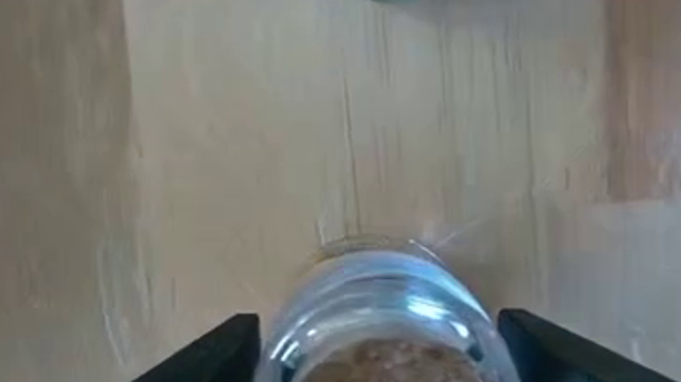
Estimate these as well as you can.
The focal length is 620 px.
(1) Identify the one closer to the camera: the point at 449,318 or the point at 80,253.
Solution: The point at 449,318
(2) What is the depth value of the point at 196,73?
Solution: Approx. 13.6 cm
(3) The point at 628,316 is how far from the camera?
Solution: Approx. 13.8 cm
